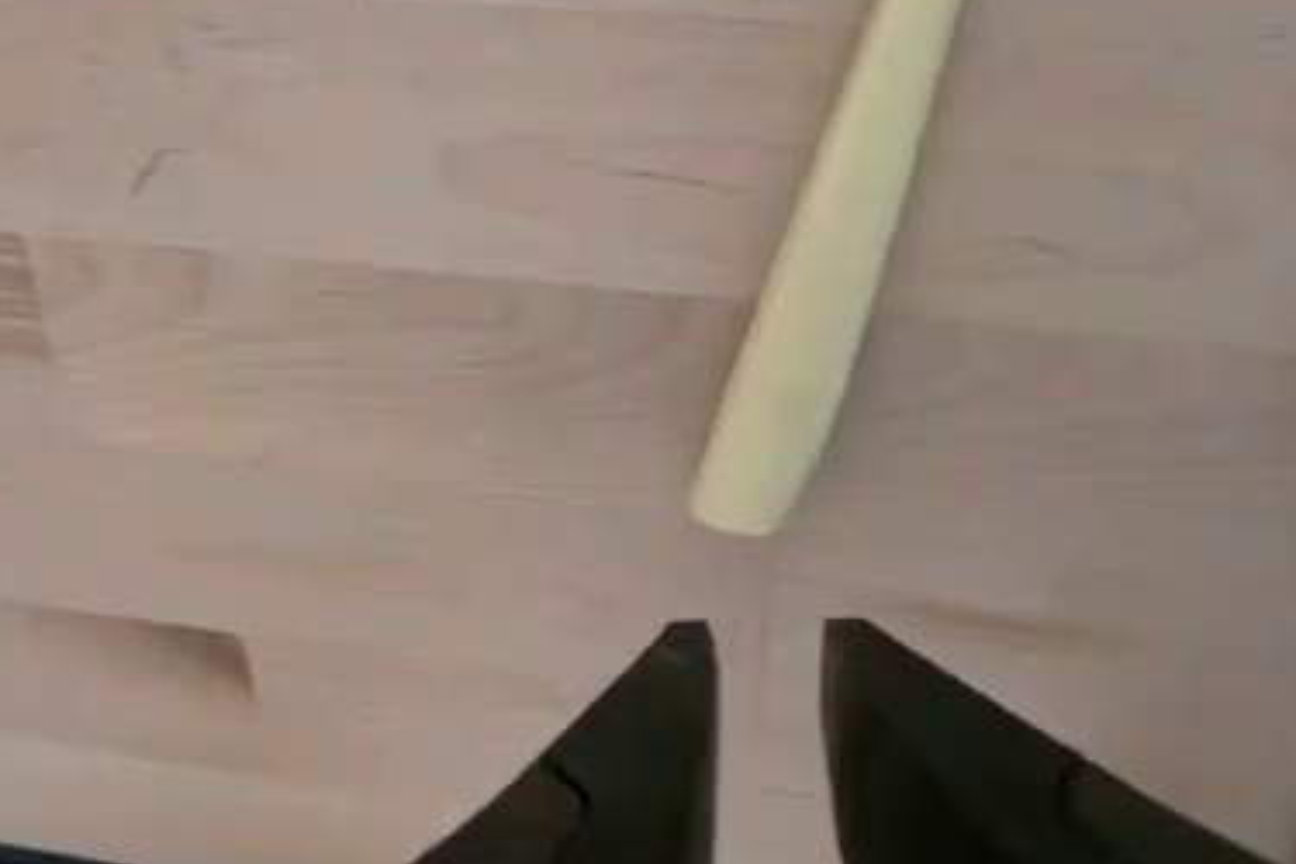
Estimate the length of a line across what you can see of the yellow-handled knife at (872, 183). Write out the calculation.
True size ≈ 1.7 cm
Edge pixels: (815, 161), (908, 197)
Size in pixels = √((908 - 815)² + (197 - 161)²) = 100 px
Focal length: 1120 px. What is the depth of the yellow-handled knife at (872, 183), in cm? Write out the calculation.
Depth = focal length · true size / size in pixels = 1120 · 1.7 / 100 = 19.0 cm
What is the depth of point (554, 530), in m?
0.24
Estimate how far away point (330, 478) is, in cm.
24.2
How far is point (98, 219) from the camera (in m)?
0.22
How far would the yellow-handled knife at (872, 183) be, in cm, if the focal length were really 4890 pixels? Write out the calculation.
Depth = focal length · true size / size in pixels = 4890 · 1.7 / 100 = 83.1 cm
